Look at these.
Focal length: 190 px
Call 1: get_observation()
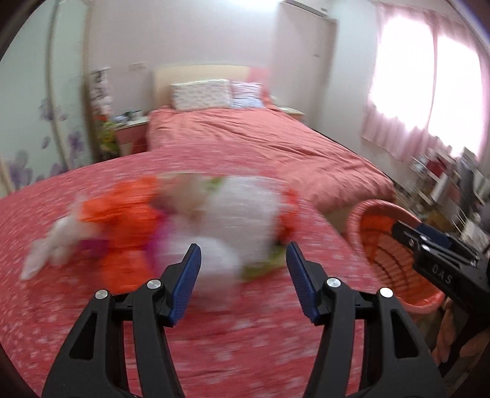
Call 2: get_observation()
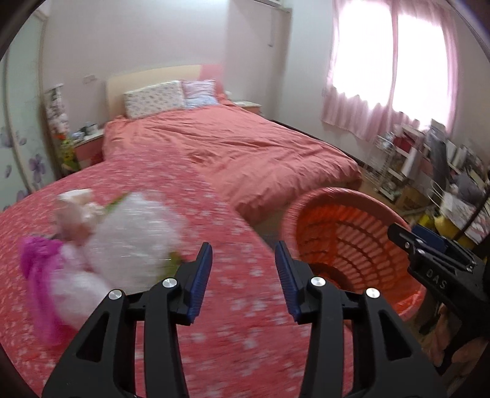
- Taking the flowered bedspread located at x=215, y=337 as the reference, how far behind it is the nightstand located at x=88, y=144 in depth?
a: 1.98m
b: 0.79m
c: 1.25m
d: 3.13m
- c
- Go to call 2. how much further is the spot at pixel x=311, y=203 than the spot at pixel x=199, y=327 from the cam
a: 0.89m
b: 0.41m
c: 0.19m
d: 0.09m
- c
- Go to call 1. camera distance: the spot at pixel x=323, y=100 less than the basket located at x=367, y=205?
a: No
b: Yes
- a
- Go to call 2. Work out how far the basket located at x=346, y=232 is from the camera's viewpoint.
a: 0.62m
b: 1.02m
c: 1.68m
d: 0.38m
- d
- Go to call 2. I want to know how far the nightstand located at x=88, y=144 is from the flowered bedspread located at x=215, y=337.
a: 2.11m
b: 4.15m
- a
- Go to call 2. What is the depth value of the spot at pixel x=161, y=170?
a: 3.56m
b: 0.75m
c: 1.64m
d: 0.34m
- d
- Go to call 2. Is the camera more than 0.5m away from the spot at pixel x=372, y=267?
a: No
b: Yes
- a
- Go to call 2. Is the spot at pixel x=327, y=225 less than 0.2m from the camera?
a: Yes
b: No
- b
